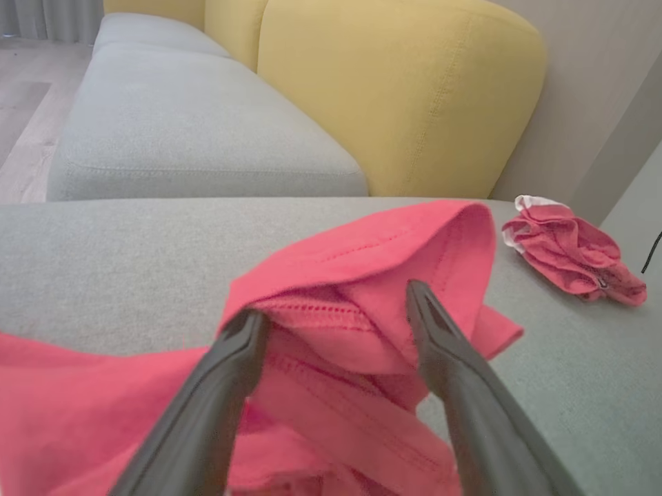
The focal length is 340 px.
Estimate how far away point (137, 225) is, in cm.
32.8
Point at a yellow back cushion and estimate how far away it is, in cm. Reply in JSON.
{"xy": [412, 74], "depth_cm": 65.3}
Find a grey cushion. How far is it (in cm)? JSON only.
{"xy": [93, 276], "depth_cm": 25.7}
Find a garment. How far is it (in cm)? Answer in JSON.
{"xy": [572, 252], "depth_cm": 37.5}
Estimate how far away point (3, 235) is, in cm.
27.9
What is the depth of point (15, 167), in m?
1.037
